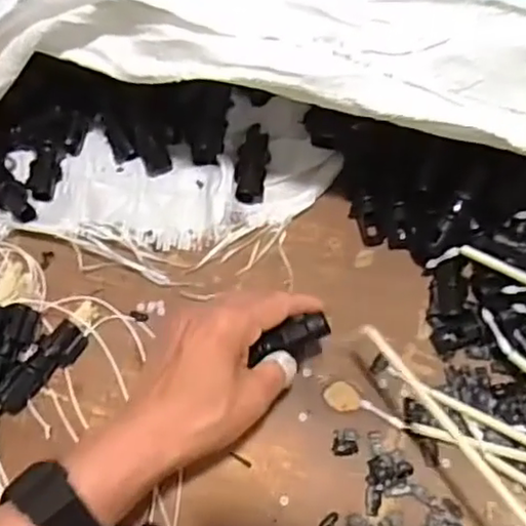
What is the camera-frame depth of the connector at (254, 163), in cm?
49.7
